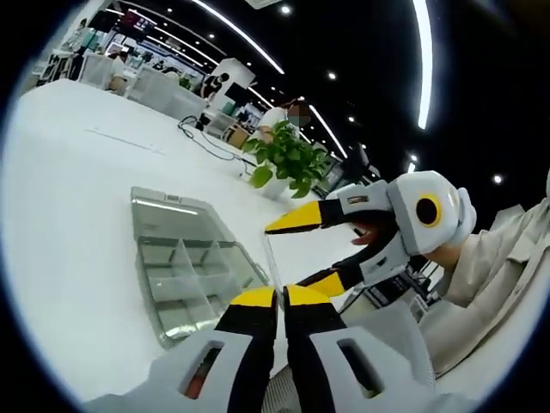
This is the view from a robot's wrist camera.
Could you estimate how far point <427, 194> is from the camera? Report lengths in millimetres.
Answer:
Approximately 113 mm.
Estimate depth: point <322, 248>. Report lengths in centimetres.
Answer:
That's 67.8 cm.
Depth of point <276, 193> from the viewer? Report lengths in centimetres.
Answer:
About 76.2 cm.
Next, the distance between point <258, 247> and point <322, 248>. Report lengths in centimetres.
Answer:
36.2 cm or so.
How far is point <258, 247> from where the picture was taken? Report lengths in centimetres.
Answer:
Point <258, 247> sits about 39.6 cm away.
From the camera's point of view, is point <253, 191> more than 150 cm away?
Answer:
No.
